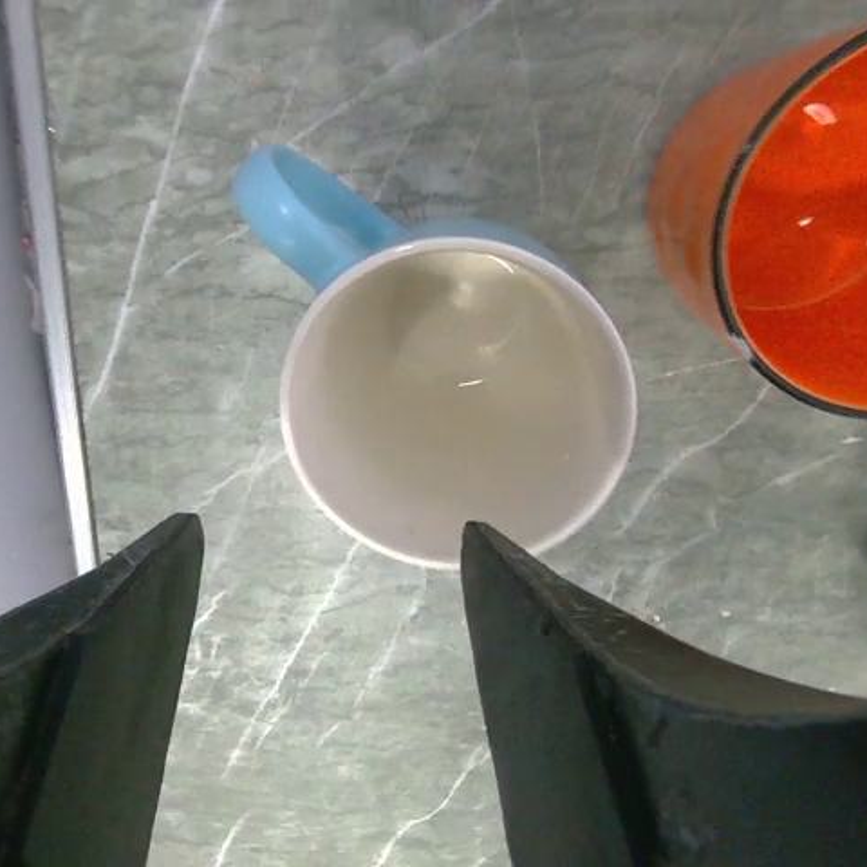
Input: From the camera's view, the space between the light blue mug at 459,380 and the large orange mug at 781,208 lies on which side of the large orange mug at 781,208, left or right?
Output: left
Input: If you push the large orange mug at 781,208 sideways from its right side, as seen from the camera, does it move toward the gripper or away from the gripper?
Output: toward the gripper
Input: Which way, right or left, would I slide the gripper in a photo edit to move it toward the light blue mug at 459,380?
Output: right
